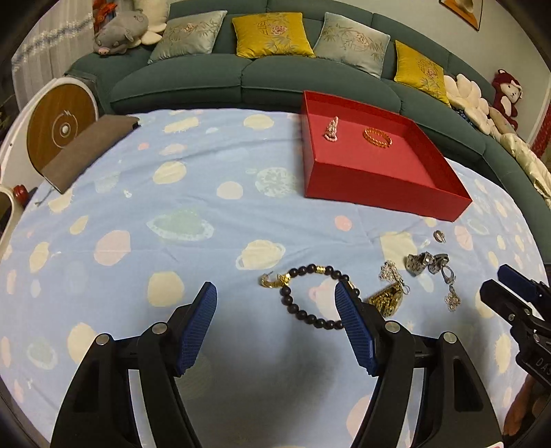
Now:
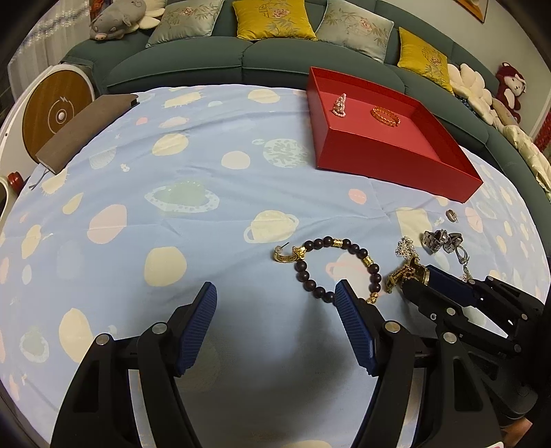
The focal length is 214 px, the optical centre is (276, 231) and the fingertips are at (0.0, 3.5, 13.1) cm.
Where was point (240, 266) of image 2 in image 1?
[231, 290]
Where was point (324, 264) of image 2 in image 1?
[308, 289]
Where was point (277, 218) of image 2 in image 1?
[266, 247]
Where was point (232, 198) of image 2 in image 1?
[225, 228]
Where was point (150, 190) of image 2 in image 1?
[151, 218]
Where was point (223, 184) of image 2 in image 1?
[217, 213]
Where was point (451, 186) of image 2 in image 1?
[439, 207]
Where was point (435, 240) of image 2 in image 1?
[417, 264]
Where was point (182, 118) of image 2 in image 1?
[181, 145]
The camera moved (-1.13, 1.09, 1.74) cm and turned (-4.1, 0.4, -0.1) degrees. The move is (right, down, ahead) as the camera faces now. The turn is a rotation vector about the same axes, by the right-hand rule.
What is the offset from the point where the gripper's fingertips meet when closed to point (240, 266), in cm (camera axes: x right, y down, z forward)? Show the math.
In image 1: (231, 290)
Lens distortion: too large to triangulate
Depth ≈ 14.6 cm
Right of the camera = (x - centre x) × depth / focal length = (240 - 276) × 14.6 / 214 = -2.5 cm
Down from the camera = (y - centre y) × depth / focal length = (266 - 231) × 14.6 / 214 = 2.4 cm
From the fingertips = (right, down, depth) - fingertips = (-2.5, 2.4, 14.6) - (0.0, 3.5, 13.1) = (-2.5, -1.1, 1.5) cm
Is that point where the fingertips would close? no
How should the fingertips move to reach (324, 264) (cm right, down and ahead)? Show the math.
In image 1: (308, 289)
Lens distortion: small
Corrected for the turn = (308, 289) rotated by (4.1, -0.4, 0.1) degrees = (306, 273)
Shift in x = 306 - 324 = -18 px
Pixels from centre = 306 - 276 = 30 px
Depth = (focal length × move right - pixels from centre × move ahead) / shift = (214 × (-1.13) - 30 × 1.74) / (-18) = (-241.82 - 52.2) / (-18) = -294.02 / (-18) = 16.3 cm
Right of the camera ≈ 3.8 cm
Down from the camera ≈ 2.6 cm
From the fingertips = (right, down, depth) - fingertips = (3.8, 2.6, 16.3) - (0.0, 3.5, 13.1) = (3.8, -0.9, 3.2) cm
Is that point where the fingertips would close? no
